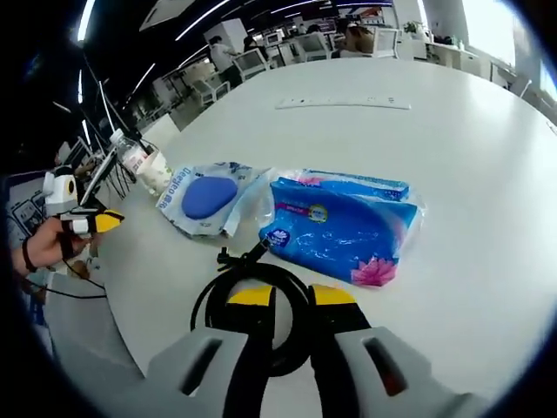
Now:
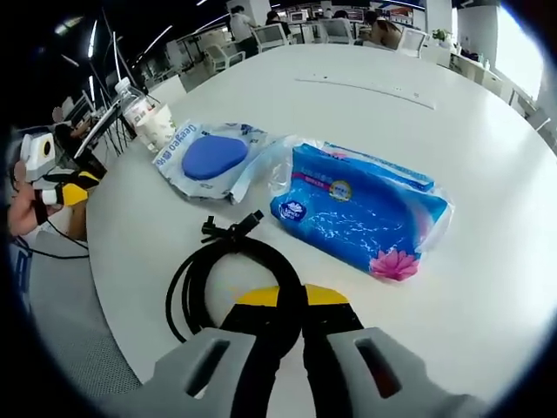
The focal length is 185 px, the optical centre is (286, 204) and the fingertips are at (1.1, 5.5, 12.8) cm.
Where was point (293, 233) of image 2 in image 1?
[282, 257]
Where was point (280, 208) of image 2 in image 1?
[267, 237]
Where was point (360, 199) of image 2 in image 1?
[336, 218]
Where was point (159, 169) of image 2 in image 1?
[163, 212]
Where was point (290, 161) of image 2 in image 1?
[270, 195]
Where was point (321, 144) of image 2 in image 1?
[299, 172]
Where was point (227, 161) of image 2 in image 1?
[220, 199]
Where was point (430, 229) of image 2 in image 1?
[404, 234]
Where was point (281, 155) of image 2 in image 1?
[265, 188]
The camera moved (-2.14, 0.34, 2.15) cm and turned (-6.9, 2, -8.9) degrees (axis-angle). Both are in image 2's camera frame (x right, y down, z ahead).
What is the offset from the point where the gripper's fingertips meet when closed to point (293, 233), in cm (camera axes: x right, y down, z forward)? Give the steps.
In image 1: (282, 257)
Lens distortion: small
Corrected for the turn = (282, 257) rotated by (6.9, -2, 8.9) degrees = (269, 232)
Shift in x = 269 - 293 = -24 px
Pixels from centre = 269 - 286 = -17 px
Depth = (focal length · move right - pixels from centre · move ahead) / shift = (185 · (-2.14) - (-17) · 2.15) / (-24) = (-395.9 - (-36.55)) / (-24) = -359.35 / (-24) = 15.0 cm
Right of the camera = (x - centre x) · depth / focal length = (293 - 286) · 15.0 / 185 = 0.6 cm
Down from the camera = (y - centre y) · depth / focal length = (233 - 204) · 15.0 / 185 = 2.4 cm
Offset = (right, down, depth) - fingertips = (0.6, 2.4, 15.0) - (1.1, 5.5, 12.8) = (-0.5, -3.1, 2.2) cm
Between the fingers? no
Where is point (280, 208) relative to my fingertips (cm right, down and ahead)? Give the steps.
In image 1: (267, 237)
Lens distortion: small
Corrected for the turn = (267, 237) rotated by (6.9, -2, 8.9) degrees = (258, 211)
Shift in x = 258 - 280 = -22 px
Pixels from centre = 258 - 286 = -28 px
Depth = (focal length · move right - pixels from centre · move ahead) / shift = (185 · (-2.14) - (-28) · 2.15) / (-22) = (-395.9 - (-60.2)) / (-22) = -335.7 / (-22) = 15.3 cm
Right of the camera = (x - centre x) · depth / focal length = (280 - 286) · 15.3 / 185 = -0.5 cm
Down from the camera = (y - centre y) · depth / focal length = (208 - 204) · 15.3 / 185 = 0.3 cm
Offset = (right, down, depth) - fingertips = (-0.5, 0.3, 15.3) - (1.1, 5.5, 12.8) = (-1.6, -5.2, 2.5) cm
Between the fingers? no
